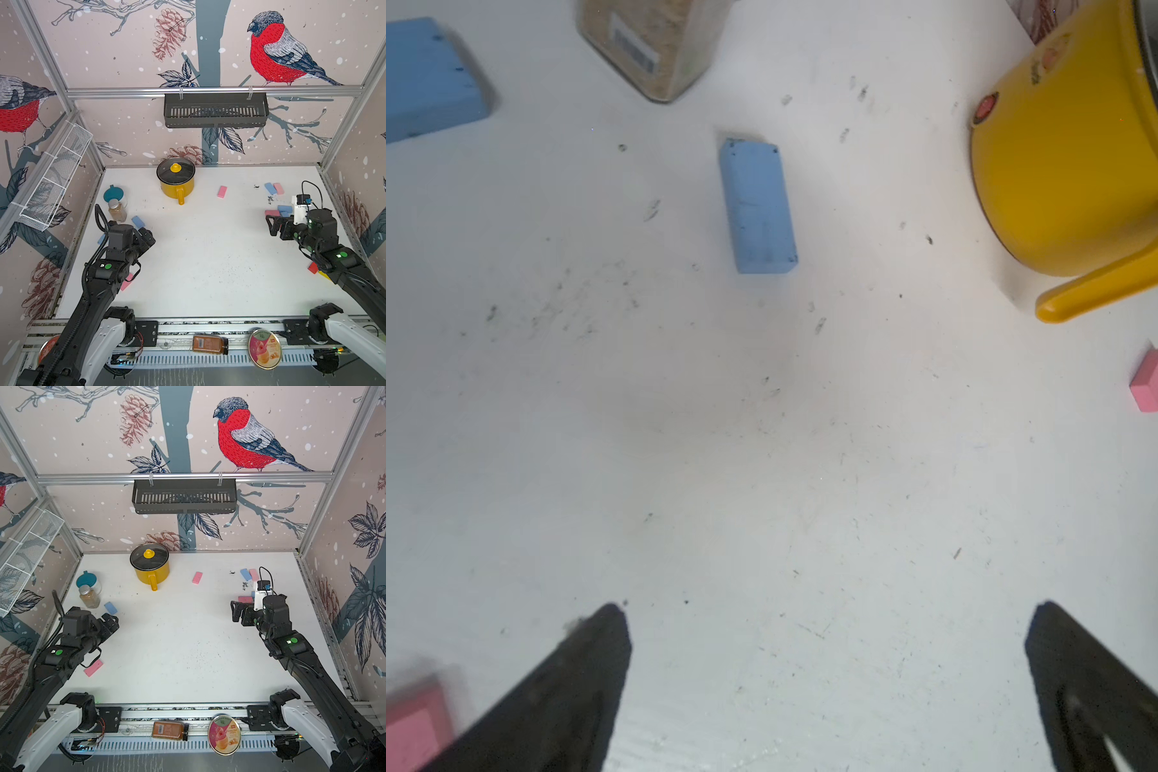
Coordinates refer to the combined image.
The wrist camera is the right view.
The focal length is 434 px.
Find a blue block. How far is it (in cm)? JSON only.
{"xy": [759, 204], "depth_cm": 21.6}
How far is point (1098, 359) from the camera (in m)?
0.38
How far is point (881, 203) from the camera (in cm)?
27.7
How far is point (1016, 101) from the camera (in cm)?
28.4
